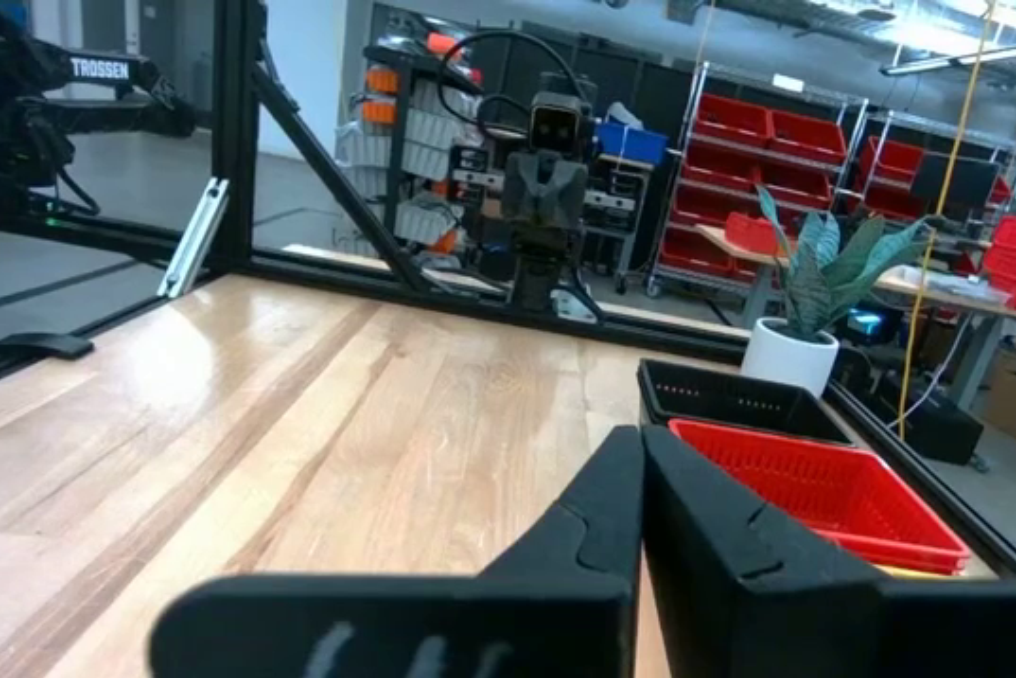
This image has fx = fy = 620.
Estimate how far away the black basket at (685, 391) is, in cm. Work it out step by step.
Real size ≈ 16.4 cm
Edges: (640, 389), (836, 425)
Size in pixels = √((836 − 640)² + (425 − 389)²) = 199 px
Depth = focal length × real size / size in pixels = 620 × 16.4 / 199 = 51.1 cm
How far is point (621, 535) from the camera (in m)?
0.066
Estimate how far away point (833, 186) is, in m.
4.207
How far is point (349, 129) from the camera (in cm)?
250.4
